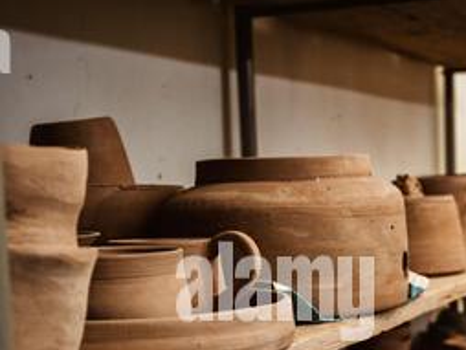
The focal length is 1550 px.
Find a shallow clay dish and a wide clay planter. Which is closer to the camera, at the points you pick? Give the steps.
Shallow clay dish: at (184, 341), depth ≈ 166.8 cm
Wide clay planter: at (305, 222), depth ≈ 197.8 cm
Compare the depths: 166.8 < 197.8
Closer: shallow clay dish
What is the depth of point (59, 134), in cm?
202.2
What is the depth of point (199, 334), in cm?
167.9
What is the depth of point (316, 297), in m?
1.98
